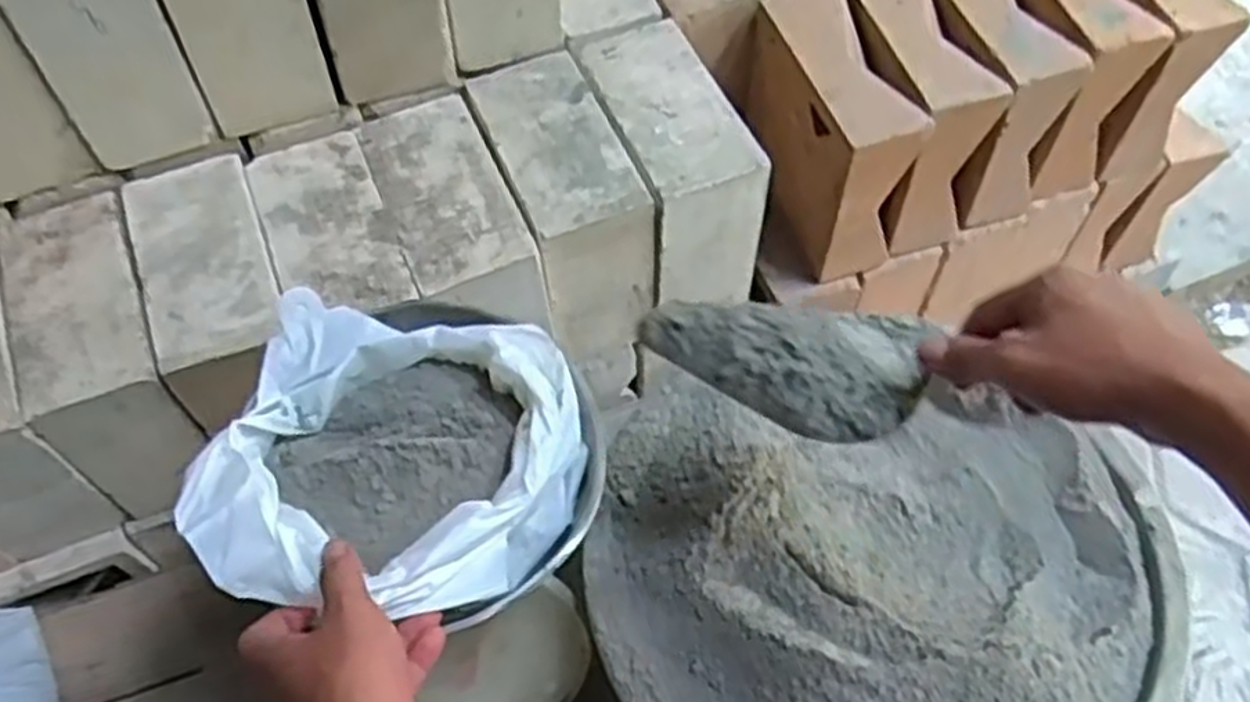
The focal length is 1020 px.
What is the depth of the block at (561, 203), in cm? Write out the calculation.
Edges: (526, 61), (629, 340)
Real size ≈ 27.5 cm
Size in the image = √((629 - 526)² + (340 - 61)²) = 297 px
Distance = focal length × real size / size in the image = 1020 × 27.5 / 297 = 94.4 cm
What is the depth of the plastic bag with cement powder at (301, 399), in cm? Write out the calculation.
Edges: (189, 465), (588, 462)
Real size ≈ 25.3 cm
Size in the image = √((588 - 189)² + (465 - 462)²) = 399 px
Distance = focal length × real size / size in the image = 1020 × 25.3 / 399 = 64.7 cm
